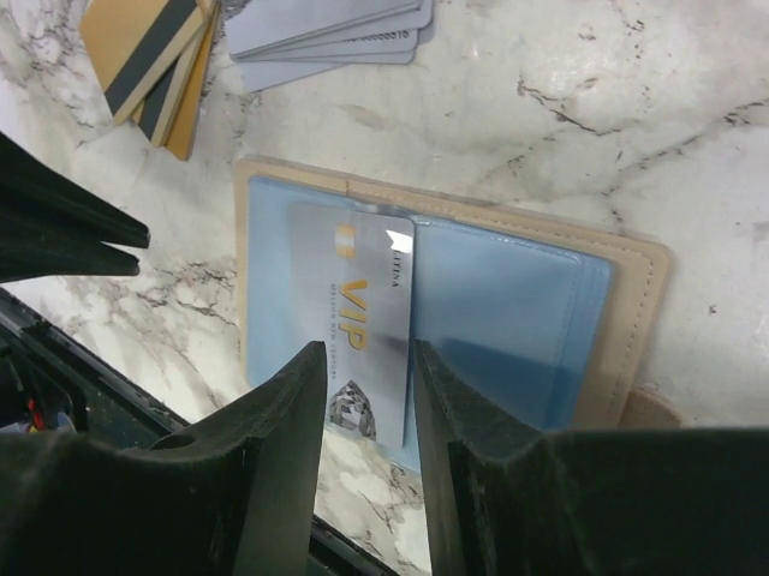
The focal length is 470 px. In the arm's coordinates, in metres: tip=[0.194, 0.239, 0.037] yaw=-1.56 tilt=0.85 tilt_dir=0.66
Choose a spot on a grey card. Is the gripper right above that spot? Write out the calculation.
Grey card: at (351, 257)
Going straight down, the gripper lands at: (396, 339)
Error right in the image: about -0.017 m
Error up in the image: about 0.027 m
Image right, in the arm's axes = (cos(yaw), sin(yaw)) = (cos(-1.56), sin(-1.56)) = (0.011, -1.000)
Image up, in the arm's axes = (-sin(yaw), cos(yaw)) = (1.000, 0.011)
Move = error right * image right + error up * image up = -0.017 * (0.011, -1.000) + 0.027 * (1.000, 0.011) = (0.027, 0.017) m
Target = tip + move = (0.194, 0.239) + (0.027, 0.017) = (0.221, 0.256) m
Distance to move = sqrt(0.027^2 + 0.017^2) = 0.032 m
Lined up (within 0.02 m)? 0.032 >= 0.02, so no
